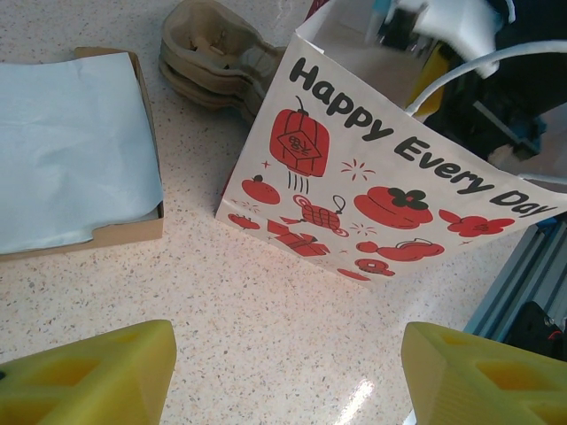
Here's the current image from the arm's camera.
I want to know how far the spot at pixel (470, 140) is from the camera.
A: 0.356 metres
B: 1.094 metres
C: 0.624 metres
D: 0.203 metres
D
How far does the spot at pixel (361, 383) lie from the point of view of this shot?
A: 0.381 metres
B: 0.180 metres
A
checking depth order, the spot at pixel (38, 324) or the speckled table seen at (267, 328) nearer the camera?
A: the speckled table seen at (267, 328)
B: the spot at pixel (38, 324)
B
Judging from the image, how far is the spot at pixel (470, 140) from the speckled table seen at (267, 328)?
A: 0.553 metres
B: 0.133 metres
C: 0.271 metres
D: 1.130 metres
C
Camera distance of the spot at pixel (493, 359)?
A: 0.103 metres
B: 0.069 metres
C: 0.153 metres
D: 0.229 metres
B
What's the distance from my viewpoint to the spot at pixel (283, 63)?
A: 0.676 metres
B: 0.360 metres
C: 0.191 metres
C
